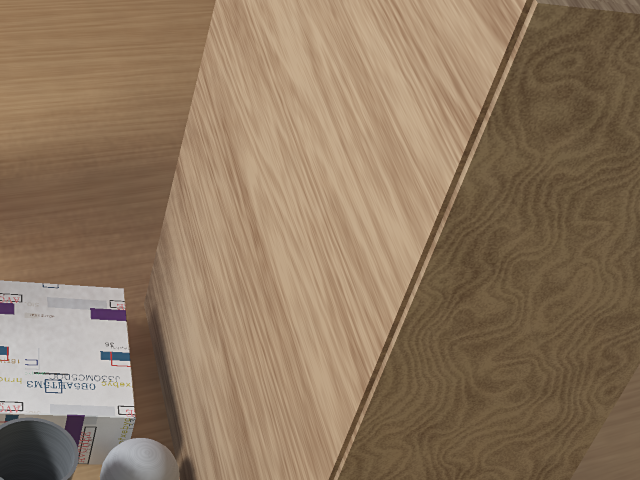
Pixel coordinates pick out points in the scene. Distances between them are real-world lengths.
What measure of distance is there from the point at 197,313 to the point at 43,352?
0.468 feet

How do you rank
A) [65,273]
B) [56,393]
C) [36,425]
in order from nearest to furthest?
[36,425], [56,393], [65,273]

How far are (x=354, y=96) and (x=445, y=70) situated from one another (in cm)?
12.3

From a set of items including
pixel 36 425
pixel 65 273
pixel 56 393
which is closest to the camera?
pixel 36 425

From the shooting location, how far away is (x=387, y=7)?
714 millimetres

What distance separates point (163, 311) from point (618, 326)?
0.556 metres

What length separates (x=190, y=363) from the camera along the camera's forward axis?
109.4 centimetres

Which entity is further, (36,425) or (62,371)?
(62,371)

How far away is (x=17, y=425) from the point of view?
3.242 feet

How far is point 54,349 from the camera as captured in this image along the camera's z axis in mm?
1105

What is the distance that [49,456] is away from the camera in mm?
1008

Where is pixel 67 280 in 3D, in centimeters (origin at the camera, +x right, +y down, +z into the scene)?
(-25.4, 4.1, 126.8)

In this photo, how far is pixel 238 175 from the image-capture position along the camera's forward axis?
3.203 feet

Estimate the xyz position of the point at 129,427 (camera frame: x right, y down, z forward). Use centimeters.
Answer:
(-16.3, 16.0, 107.8)

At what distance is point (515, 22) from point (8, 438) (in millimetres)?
591

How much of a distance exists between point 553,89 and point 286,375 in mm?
332

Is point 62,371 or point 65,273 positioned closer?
point 62,371

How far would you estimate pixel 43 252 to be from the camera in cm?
129.0

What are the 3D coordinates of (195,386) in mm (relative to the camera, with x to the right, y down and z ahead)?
(-106, 125, 1076)

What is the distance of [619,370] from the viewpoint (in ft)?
2.524

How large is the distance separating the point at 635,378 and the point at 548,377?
66.3 cm

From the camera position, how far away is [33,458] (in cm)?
101.3
